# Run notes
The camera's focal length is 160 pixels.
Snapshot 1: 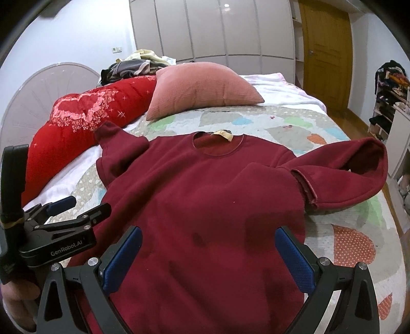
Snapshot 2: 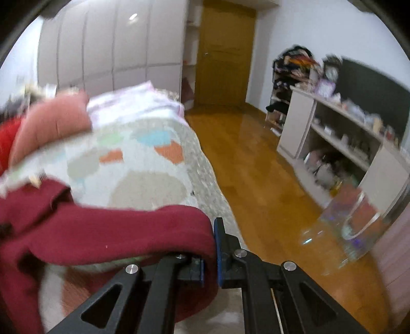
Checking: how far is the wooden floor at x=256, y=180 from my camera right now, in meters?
Roughly 1.17 metres from the viewpoint.

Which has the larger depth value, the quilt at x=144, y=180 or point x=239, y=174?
Looks like point x=239, y=174.

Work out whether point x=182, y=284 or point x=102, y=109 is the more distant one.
Looks like point x=102, y=109.

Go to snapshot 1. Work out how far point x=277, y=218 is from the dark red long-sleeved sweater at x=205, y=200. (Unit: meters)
~0.09 metres

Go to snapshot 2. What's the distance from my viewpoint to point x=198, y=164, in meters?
That's 0.36 metres.

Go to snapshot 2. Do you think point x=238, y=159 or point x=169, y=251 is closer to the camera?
Should be point x=169, y=251.

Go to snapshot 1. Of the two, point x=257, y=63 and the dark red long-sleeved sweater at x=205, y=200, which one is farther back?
Point x=257, y=63, by depth.

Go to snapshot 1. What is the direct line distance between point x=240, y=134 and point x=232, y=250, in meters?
Around 0.28 metres.

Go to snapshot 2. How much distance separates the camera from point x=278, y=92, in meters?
Around 1.54 metres.

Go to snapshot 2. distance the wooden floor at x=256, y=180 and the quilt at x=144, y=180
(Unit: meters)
roughly 1.04 metres

